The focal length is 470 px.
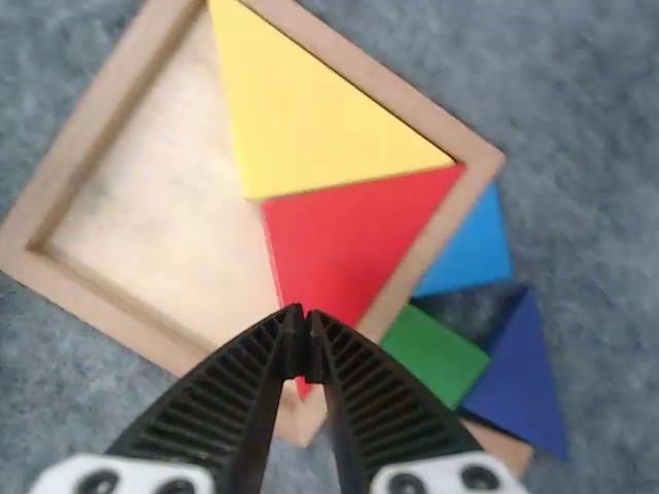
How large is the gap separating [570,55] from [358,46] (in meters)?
0.07

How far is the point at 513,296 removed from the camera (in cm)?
16.9

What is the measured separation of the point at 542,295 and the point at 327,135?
0.10m

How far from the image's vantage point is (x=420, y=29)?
16.0cm

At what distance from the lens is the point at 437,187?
155 mm

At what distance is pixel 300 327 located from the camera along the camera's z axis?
117 mm

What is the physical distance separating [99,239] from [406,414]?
0.394 ft

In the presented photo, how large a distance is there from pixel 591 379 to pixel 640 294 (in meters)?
0.04

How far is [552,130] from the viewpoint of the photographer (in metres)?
0.16

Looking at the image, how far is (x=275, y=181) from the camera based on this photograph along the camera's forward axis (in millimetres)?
154

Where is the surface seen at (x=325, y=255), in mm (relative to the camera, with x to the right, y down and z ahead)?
(1, 5, 156)

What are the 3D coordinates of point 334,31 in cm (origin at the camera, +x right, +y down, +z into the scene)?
(0.3, -6.9, 15.4)

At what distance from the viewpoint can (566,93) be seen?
163mm

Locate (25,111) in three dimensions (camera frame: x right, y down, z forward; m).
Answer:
(-0.101, -0.044, 0.158)

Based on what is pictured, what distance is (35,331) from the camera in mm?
164

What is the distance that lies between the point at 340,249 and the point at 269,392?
63 millimetres

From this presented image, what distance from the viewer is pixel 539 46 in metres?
0.16

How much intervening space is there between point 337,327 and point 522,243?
88 mm
